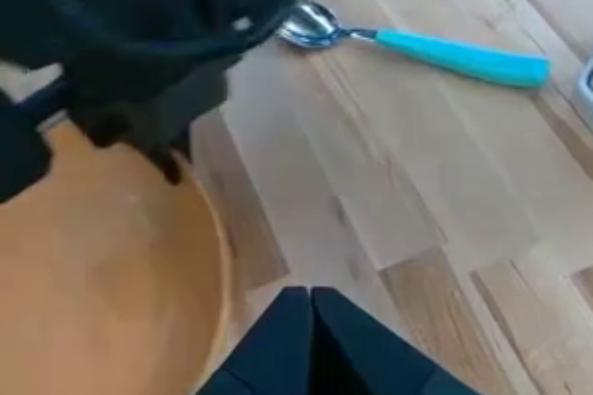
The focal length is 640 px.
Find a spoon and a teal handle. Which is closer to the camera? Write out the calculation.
Spoon: pixel (311, 28), depth ≈ 45.9 cm
Teal handle: pixel (505, 68), depth ≈ 40.6 cm
Comparison: 40.6 < 45.9
Closer: teal handle
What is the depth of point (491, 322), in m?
0.340
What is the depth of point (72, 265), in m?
0.379
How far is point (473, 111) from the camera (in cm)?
40.7
